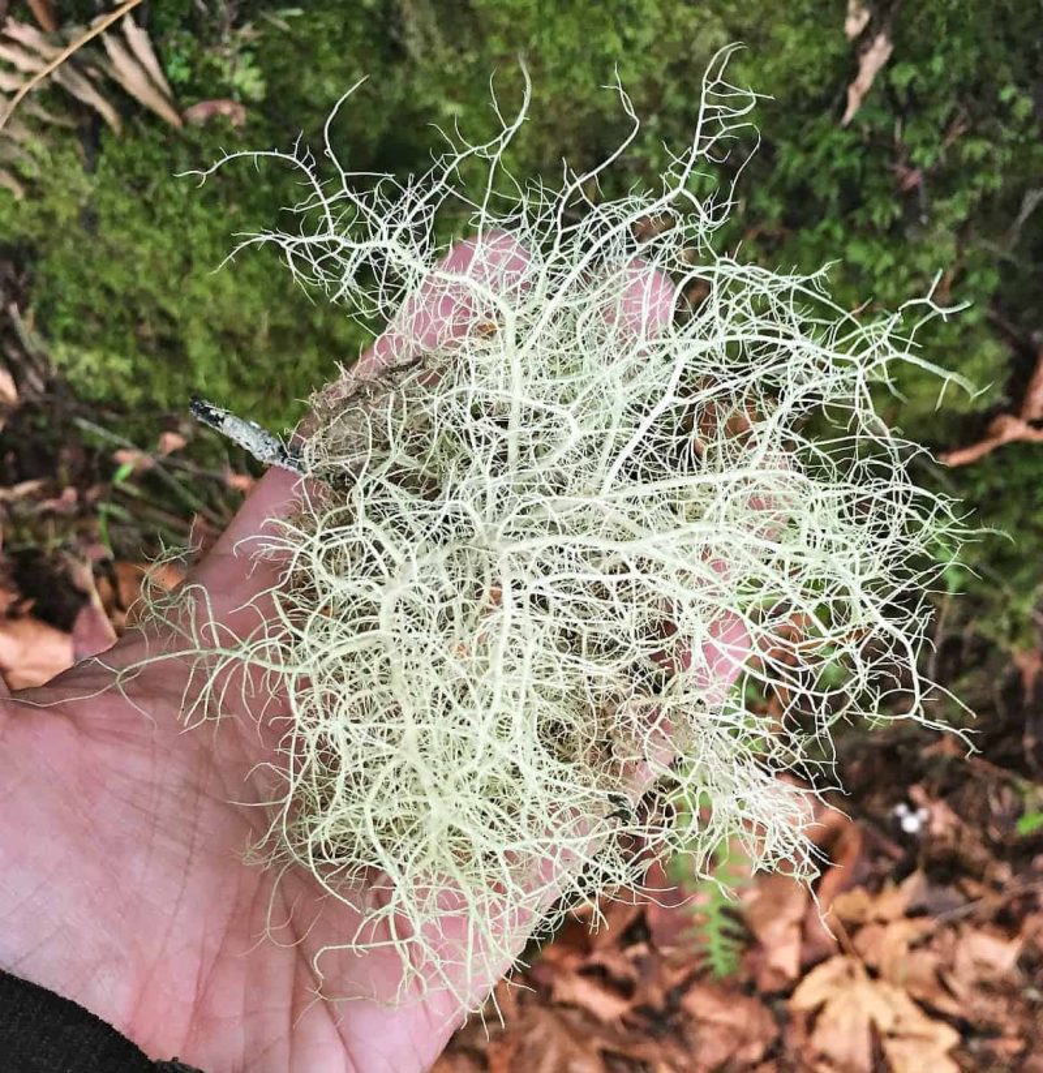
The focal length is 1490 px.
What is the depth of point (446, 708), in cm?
48.5
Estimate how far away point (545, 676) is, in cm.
48.5
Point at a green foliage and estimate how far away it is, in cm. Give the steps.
Position in the image: (716, 908)
Edges: (715, 850), (722, 978)
Size in pixels = sqrt((722 - 715)^2 + (978 - 850)^2) = 128 px
Physical size: about 5.0 cm
Distance = focal length * physical size / size in pixels = 1490 * 5.0 / 128 = 58.2 cm
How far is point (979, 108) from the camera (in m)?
0.56
